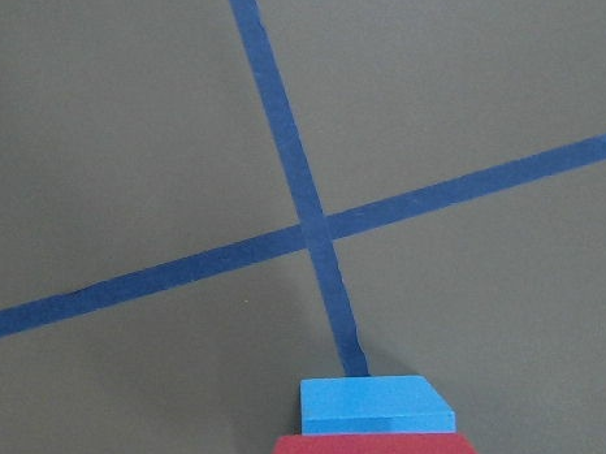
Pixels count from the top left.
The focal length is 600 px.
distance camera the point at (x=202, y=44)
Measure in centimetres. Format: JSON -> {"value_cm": 24}
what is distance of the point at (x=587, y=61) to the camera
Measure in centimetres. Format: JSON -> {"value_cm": 24}
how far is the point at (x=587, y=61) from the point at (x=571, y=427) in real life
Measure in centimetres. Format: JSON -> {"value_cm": 15}
